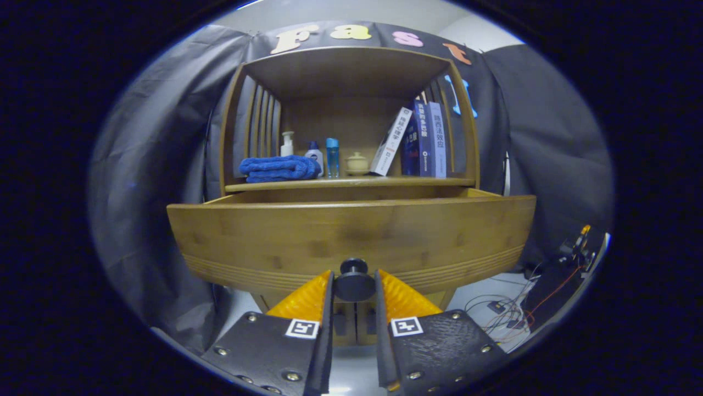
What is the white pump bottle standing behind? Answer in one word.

Towel

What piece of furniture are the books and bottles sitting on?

A wooden shelf unit

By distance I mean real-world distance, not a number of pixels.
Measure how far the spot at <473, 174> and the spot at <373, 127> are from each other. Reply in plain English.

It comes to 17.8 in.

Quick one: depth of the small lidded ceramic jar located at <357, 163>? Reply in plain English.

Roughly 21.7 in from the viewpoint.

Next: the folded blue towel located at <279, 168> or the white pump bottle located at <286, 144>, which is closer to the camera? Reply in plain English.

Should be the folded blue towel.

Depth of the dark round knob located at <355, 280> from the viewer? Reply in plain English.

It's about 5.1 in away.

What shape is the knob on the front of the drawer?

The knob is round.

